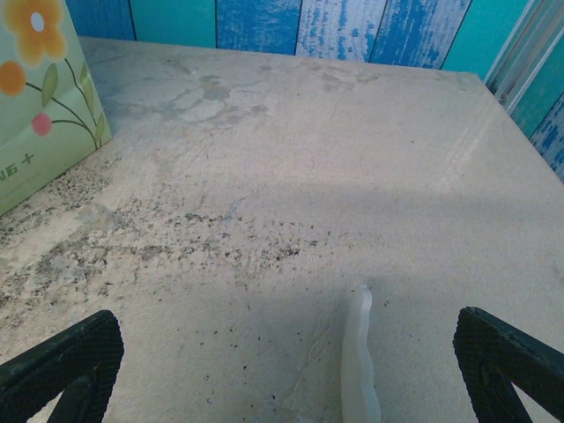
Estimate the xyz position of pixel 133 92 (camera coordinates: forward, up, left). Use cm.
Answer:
(31.5, 10.8, 13.6)

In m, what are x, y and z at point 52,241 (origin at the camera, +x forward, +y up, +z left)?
(0.201, -0.019, 0.135)

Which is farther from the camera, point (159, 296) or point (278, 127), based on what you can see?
point (278, 127)

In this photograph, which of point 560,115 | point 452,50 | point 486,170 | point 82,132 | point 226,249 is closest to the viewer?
point 226,249

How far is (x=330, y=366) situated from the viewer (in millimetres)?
171

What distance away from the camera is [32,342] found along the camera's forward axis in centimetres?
16.3

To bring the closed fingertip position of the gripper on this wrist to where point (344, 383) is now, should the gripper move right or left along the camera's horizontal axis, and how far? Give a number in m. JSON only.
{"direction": "right", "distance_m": 0.028}

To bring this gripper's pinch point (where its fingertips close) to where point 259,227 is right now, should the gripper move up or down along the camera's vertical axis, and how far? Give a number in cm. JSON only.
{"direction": "up", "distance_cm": 2.1}

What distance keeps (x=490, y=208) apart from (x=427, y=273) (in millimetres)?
92

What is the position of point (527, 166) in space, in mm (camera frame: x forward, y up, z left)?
(303, 38, -217)

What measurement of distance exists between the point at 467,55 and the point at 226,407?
46.7 centimetres

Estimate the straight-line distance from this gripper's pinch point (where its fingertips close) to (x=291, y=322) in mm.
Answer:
93

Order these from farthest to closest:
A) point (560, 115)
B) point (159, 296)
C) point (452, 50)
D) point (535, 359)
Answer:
point (452, 50), point (560, 115), point (159, 296), point (535, 359)

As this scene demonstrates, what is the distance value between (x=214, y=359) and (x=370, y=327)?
84 mm

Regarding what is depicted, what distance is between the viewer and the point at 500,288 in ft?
0.698

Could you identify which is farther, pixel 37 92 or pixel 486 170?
pixel 486 170

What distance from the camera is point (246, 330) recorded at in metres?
0.179

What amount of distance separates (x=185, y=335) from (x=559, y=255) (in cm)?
25.1

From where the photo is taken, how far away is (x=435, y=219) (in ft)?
0.808

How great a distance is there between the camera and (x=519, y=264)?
8.95 inches

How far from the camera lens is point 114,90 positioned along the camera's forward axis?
0.313 metres

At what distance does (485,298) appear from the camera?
0.678 feet

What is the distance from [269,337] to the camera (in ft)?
0.583

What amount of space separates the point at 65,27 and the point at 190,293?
168 mm

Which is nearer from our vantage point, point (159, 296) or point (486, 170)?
point (159, 296)

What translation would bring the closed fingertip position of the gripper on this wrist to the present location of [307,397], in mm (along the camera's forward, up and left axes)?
(65, -55, -10)

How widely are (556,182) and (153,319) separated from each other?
1.084ft
